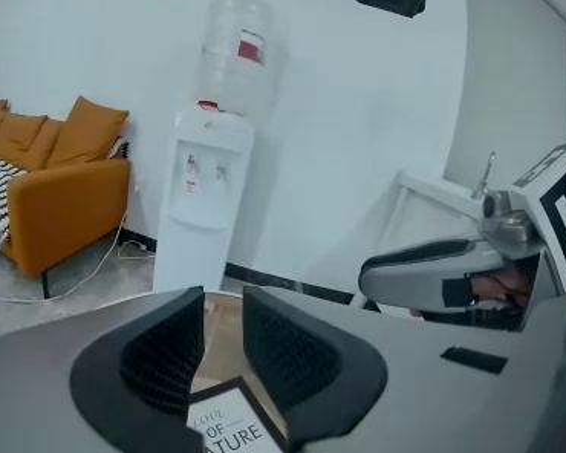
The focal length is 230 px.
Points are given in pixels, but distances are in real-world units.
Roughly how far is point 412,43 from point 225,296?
1362 millimetres

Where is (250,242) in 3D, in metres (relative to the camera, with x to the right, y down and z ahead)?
(-0.173, 0.089, 1.252)

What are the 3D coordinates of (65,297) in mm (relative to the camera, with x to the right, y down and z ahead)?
(-906, 367, 723)

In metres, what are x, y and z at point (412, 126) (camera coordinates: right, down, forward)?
(0.667, -0.463, 1.068)

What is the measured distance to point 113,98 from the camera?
899 millimetres

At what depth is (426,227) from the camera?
1.049 metres

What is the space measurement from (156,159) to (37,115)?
1.033 meters

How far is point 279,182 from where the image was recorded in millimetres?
1137

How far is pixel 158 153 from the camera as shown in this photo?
3.420ft

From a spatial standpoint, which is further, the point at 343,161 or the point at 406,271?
the point at 343,161

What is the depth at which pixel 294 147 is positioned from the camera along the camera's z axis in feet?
3.529

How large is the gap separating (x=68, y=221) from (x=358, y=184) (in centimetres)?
135.6

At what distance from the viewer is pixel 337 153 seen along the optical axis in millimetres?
1100

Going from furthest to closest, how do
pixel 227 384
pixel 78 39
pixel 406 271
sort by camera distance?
pixel 78 39 → pixel 227 384 → pixel 406 271

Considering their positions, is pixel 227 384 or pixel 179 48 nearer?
pixel 227 384

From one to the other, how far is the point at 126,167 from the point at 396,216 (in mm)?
1455

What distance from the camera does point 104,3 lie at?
659 mm

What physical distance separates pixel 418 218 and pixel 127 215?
1.550 metres

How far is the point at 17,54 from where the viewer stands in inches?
25.29

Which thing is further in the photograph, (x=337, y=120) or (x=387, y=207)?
(x=387, y=207)

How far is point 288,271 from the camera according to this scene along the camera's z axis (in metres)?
1.334

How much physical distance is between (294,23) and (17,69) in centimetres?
197.8

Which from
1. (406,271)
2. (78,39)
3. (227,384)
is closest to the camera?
(406,271)
